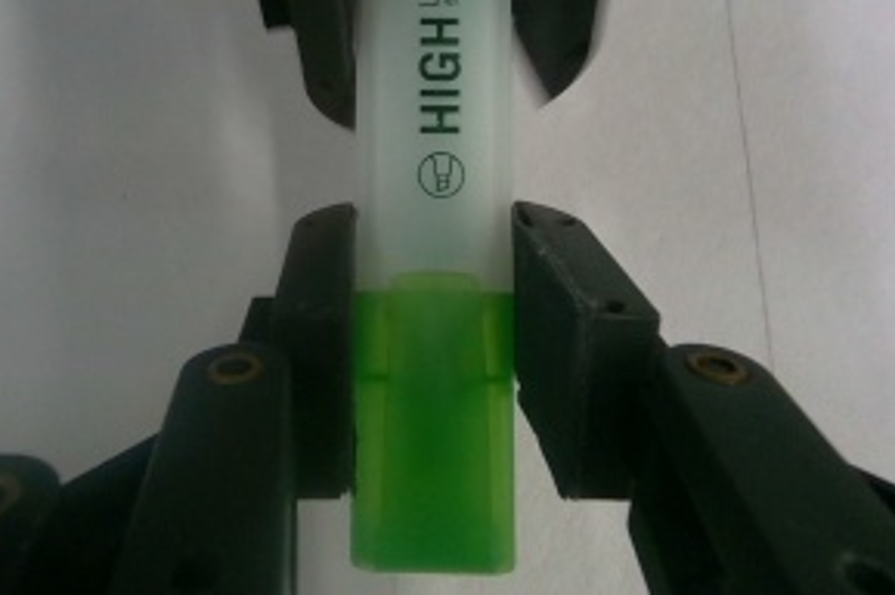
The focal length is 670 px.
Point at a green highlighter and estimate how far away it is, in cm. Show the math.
Position in the image: (435, 497)
Endpoints: (360, 212), (506, 212)
Span in pixels = 506 - 360 = 146 px
Actual span ~ 1.9 cm
Distance from the camera = focal length * actual span / span in pixels = 670 * 1.9 / 146 = 8.7 cm
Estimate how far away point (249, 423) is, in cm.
6.3
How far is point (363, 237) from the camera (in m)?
0.087
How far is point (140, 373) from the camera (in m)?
0.146
